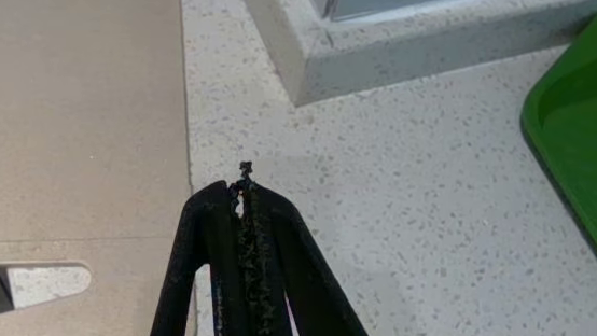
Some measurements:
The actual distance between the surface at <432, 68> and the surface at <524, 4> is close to 2.2 in.
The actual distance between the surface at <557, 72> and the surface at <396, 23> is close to 3.8 in.
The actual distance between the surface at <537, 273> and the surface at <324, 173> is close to 4.5 in.
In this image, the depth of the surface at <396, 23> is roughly 15.1 in.
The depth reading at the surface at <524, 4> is 16.0 in.
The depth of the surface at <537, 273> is 14.4 in.
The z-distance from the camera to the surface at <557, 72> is 16.3 in.
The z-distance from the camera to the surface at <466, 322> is 13.5 in.
